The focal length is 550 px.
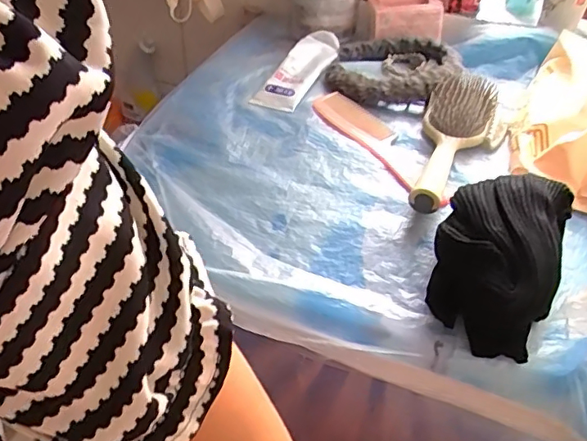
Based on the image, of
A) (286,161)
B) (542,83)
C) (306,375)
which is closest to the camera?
(306,375)

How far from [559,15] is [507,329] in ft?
1.731

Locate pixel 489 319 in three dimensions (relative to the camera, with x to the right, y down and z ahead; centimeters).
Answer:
(15.1, 7.6, 42.0)

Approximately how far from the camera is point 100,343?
20.1 centimetres

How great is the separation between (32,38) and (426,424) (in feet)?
1.459

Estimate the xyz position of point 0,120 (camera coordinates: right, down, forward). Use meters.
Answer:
(-0.076, -0.026, 0.143)

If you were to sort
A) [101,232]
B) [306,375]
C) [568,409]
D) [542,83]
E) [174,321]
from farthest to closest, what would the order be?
1. [542,83]
2. [306,375]
3. [568,409]
4. [174,321]
5. [101,232]

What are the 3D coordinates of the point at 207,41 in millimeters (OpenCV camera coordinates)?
(-150, -313, 958)

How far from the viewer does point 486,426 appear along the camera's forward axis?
17.88 inches

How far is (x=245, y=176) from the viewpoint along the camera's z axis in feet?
1.884

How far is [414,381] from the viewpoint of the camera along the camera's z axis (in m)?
0.455

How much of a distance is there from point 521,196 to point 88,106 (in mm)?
374

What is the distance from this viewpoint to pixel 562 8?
727 millimetres

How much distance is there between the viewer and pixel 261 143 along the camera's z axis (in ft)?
1.996

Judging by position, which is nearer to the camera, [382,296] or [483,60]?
[382,296]

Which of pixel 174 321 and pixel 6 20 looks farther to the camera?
pixel 174 321

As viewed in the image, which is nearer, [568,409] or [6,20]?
[6,20]

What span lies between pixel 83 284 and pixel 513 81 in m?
0.646

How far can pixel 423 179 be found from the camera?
21.81 inches

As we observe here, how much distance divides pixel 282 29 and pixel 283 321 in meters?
0.515

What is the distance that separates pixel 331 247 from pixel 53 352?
13.52 inches

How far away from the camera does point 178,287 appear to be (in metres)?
0.225

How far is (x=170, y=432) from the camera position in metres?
0.229
